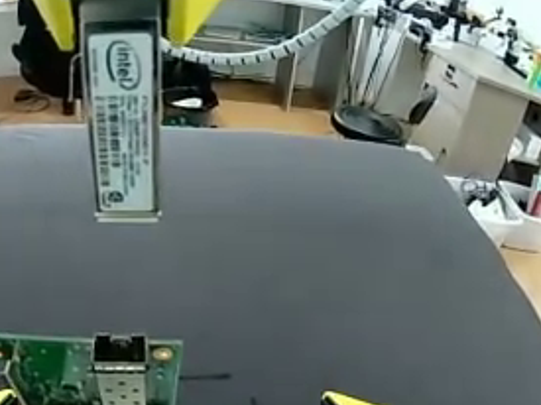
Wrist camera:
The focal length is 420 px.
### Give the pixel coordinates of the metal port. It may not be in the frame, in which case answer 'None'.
<120, 380>

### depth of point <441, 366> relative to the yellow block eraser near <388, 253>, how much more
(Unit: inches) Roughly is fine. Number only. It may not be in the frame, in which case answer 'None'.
None

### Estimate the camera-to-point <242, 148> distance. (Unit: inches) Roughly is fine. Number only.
21

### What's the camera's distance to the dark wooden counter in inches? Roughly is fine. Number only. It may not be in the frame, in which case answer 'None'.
None

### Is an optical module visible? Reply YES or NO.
YES

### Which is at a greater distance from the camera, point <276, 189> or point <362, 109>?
point <362, 109>

